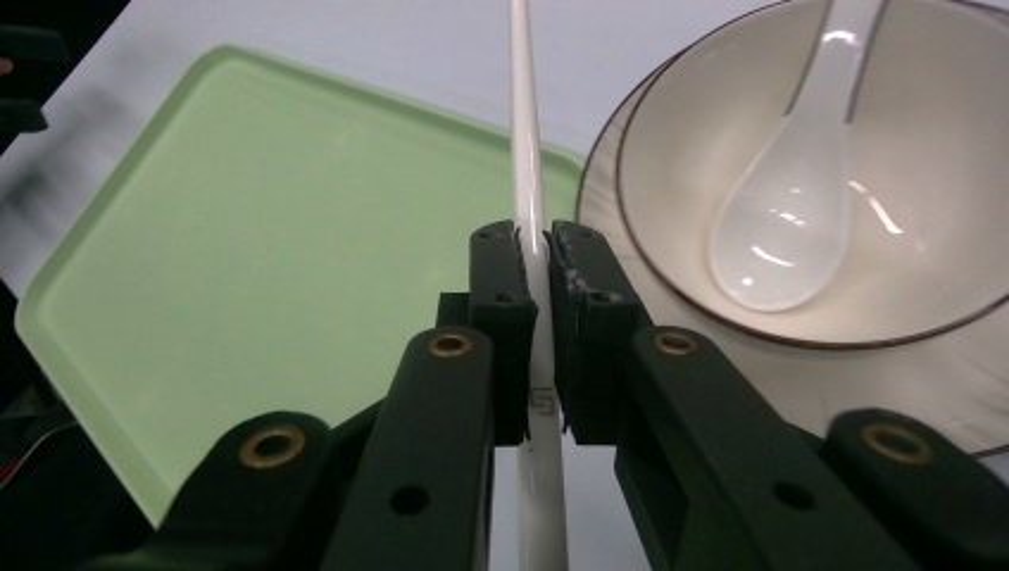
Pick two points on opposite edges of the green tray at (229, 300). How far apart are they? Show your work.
Actual span ≈ 26.8 cm
Opposite edges: (112, 466), (390, 95)
Span in pixels = sqrt((390 - 112)^2 + (466 - 95)^2) = 464 px
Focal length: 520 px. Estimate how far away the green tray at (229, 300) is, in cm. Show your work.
Depth = focal length * actual span / span in pixels = 520 * 26.8 / 464 = 30.0 cm
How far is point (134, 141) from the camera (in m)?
0.406
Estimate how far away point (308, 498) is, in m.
0.053
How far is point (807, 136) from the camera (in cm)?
17.2
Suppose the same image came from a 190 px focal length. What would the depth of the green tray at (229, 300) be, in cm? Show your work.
Depth = focal length * actual span / span in pixels = 190 * 26.8 / 464 = 11.0 cm
